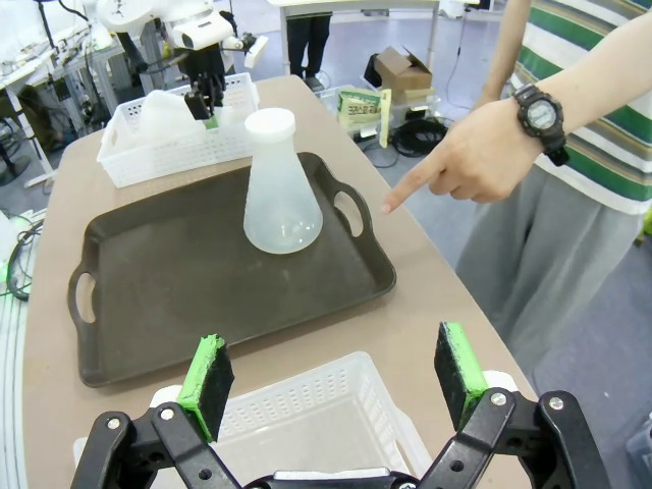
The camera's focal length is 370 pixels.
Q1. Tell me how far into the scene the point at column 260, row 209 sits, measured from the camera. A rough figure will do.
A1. roughly 43 centimeters

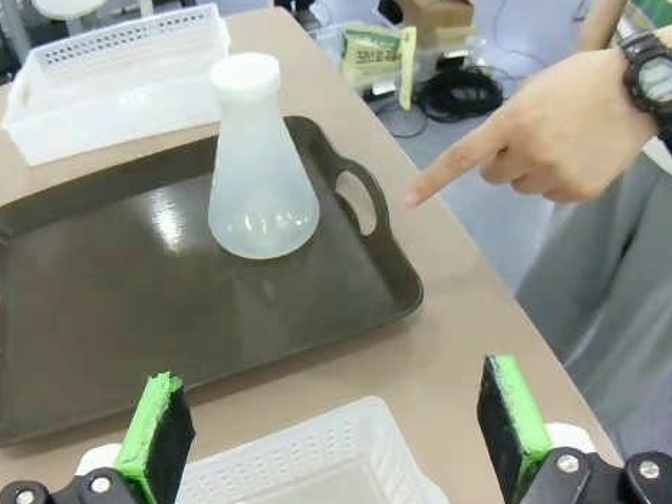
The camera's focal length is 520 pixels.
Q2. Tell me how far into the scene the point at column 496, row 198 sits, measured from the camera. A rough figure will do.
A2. roughly 178 centimeters

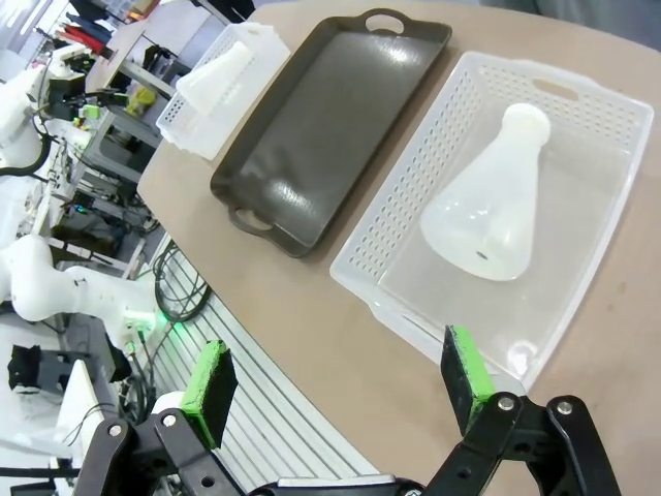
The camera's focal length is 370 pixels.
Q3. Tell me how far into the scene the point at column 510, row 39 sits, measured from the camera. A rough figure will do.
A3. roughly 40 centimeters

